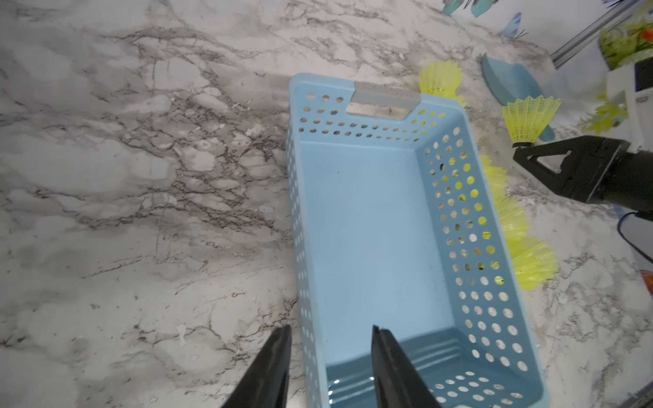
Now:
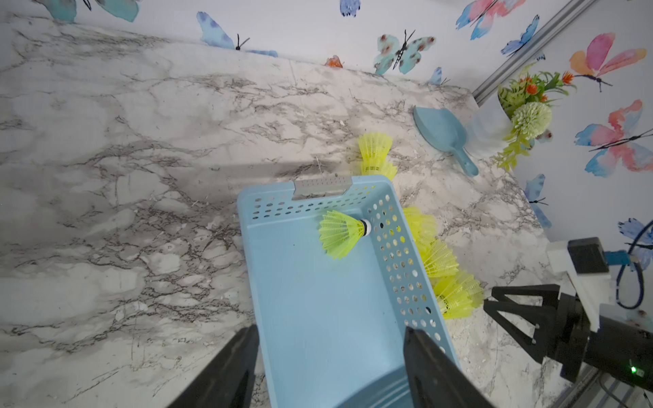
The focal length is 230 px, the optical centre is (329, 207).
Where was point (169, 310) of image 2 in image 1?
[199, 210]
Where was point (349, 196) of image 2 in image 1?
[409, 123]
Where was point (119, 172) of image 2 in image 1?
[158, 55]
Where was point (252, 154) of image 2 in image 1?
[301, 68]
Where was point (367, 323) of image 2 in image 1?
[412, 274]
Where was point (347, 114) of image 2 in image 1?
[408, 48]
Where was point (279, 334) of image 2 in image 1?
[314, 261]
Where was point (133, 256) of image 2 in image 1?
[166, 145]
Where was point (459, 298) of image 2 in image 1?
[526, 264]
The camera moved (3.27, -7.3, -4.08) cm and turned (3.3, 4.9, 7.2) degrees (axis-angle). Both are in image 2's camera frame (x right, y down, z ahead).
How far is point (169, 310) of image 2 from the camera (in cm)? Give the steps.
In image 1: (199, 210)
Lens distortion: small, but non-square pixels can throw off triangulation
Depth by eye ≈ 24.8 cm
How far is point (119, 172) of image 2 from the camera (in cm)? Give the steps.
In image 1: (158, 55)
Lens distortion: small, but non-square pixels can throw off triangulation
Depth by eye ≈ 27.6 cm
